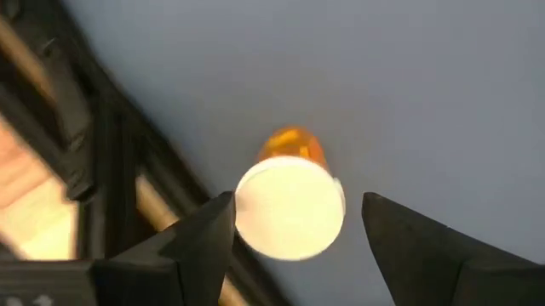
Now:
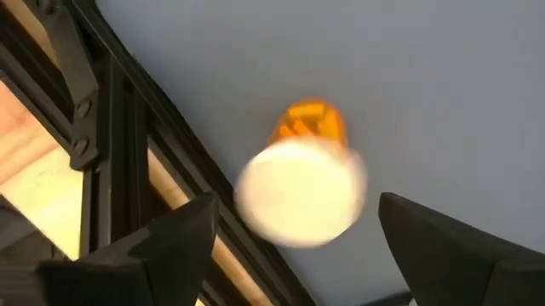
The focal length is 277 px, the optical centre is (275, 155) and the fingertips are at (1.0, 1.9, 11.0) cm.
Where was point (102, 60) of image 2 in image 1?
[96, 96]
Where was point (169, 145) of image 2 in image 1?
[160, 174]
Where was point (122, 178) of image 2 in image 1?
[113, 207]
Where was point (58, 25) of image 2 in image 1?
[54, 66]
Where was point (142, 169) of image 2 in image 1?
[131, 198]
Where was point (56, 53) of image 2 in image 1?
[53, 91]
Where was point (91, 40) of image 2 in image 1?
[85, 78]
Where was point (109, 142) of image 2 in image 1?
[102, 173]
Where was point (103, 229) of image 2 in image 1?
[95, 255]
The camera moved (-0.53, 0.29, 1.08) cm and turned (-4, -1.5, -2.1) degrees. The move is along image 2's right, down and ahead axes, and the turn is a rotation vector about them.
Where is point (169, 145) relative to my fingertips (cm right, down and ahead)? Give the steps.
Match in image 1: (160, 174)
Lens distortion: small
With the camera's turn undone = (160, 174) rotated by (4, 1.5, 2.1) degrees = (168, 150)
Shift in y = 150 − 145 = 5 px, too small to triangulate
Depth ≈ 17.5 cm
Right of the camera = (x − centre x) × depth ÷ focal length = (169 − 275) × 17.5 ÷ 277 = -6.7 cm
Down from the camera = (y − centre y) × depth ÷ focal length = (145 − 155) × 17.5 ÷ 277 = -0.6 cm
From the fingertips = (right, down, depth) − fingertips = (-6.7, -0.6, 17.5) − (1.0, 1.9, 11.0) = (-7.7, -2.5, 6.5) cm
Between the fingers? no
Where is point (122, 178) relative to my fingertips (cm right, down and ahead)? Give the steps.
Match in image 1: (113, 207)
Lens distortion: small
With the camera's turn undone = (113, 207) rotated by (4, 1.5, 2.1) degrees = (123, 181)
Shift in y = 181 − 178 = 3 px, too small to triangulate
Depth ≈ 12.8 cm
Right of the camera = (x − centre x) × depth ÷ focal length = (122 − 275) × 12.8 ÷ 277 = -7.1 cm
Down from the camera = (y − centre y) × depth ÷ focal length = (178 − 155) × 12.8 ÷ 277 = 1.1 cm
From the fingertips = (right, down, depth) − fingertips = (-7.1, 1.1, 12.8) − (1.0, 1.9, 11.0) = (-8.1, -0.8, 1.8) cm
Between the fingers? no
